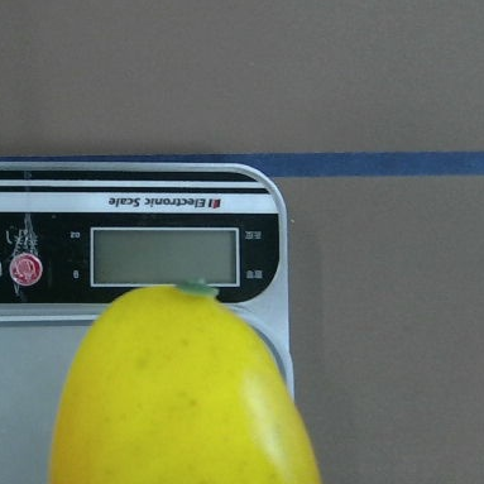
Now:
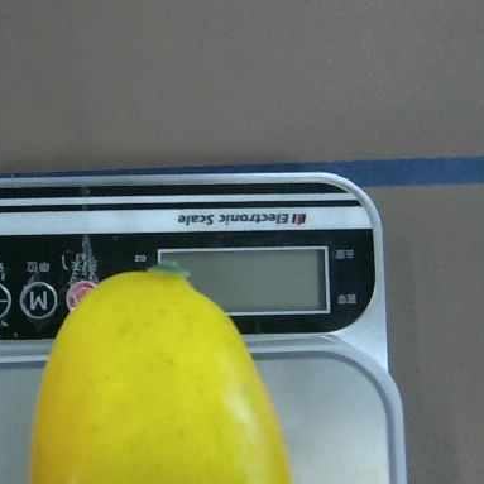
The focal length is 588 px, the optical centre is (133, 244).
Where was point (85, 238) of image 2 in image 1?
[27, 216]
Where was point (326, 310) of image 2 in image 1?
[236, 283]
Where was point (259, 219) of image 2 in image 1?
[180, 203]
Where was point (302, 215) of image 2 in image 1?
[217, 200]
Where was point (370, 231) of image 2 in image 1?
[276, 216]
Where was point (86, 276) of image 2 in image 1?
[27, 249]
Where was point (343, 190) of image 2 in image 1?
[253, 179]
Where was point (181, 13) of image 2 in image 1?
[121, 17]
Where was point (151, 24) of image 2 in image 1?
[94, 26]
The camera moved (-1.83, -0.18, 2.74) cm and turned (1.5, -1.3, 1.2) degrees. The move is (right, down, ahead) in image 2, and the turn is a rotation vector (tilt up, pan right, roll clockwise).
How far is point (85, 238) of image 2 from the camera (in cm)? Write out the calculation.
In image 1: (27, 216)
Lens distortion: small
With the camera's turn undone = (27, 216) rotated by (-1.5, 1.3, -1.2) degrees = (40, 234)
Shift in x = 40 - 85 = -45 px
Pixels from centre = 40 - 133 = -93 px
Depth = (focal length × move right - pixels from centre × move ahead) / shift = (588 × (-1.83) - (-93) × 2.74) / (-45) = (-1076.04 - (-254.82)) / (-45) = -821.22 / (-45) = 18.2 cm
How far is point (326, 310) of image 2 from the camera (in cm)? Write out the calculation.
In image 1: (236, 283)
Lens distortion: small
With the camera's turn undone = (236, 283) rotated by (-1.5, 1.3, -1.2) degrees = (251, 296)
Shift in x = 251 - 326 = -75 px
Pixels from centre = 251 - 133 = 118 px
Depth = (focal length × move right - pixels from centre × move ahead) / shift = (588 × (-1.83) - 118 × 2.74) / (-75) = (-1076.04 - 323.32) / (-75) = -1399.36 / (-75) = 18.7 cm
